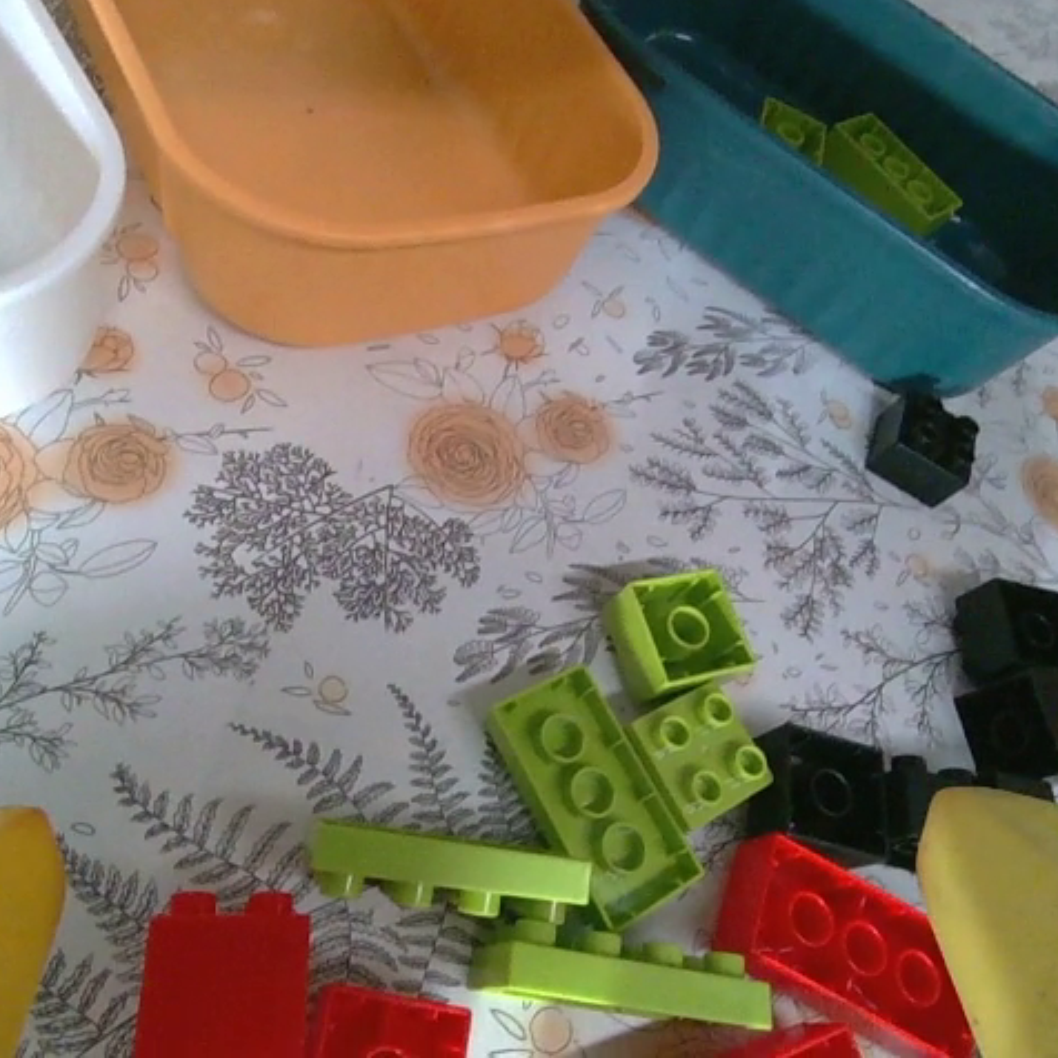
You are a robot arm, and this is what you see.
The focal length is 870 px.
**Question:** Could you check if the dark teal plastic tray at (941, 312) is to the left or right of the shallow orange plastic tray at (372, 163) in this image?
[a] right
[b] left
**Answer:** [a]

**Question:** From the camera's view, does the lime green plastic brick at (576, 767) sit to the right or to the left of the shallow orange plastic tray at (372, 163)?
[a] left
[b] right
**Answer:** [b]

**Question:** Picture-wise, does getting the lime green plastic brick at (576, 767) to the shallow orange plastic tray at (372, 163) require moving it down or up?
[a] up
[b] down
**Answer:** [a]

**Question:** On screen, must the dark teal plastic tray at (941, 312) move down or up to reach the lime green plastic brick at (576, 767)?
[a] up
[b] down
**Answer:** [b]

